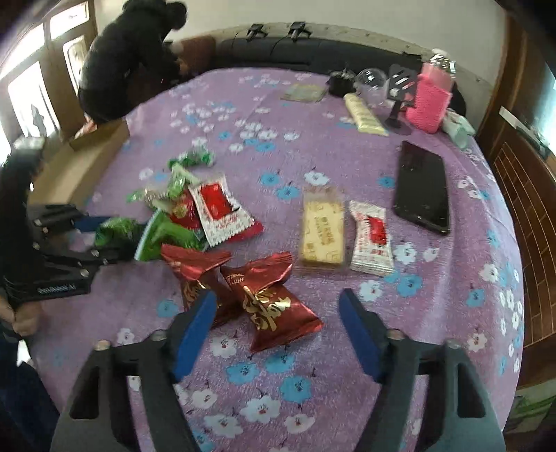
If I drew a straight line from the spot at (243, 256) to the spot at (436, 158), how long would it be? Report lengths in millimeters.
310 millimeters.
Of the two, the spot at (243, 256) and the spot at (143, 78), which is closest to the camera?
The spot at (243, 256).
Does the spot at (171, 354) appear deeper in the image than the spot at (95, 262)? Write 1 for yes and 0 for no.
0
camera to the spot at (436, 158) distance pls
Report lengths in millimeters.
245 millimeters.
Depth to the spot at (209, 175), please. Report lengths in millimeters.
243 millimeters.
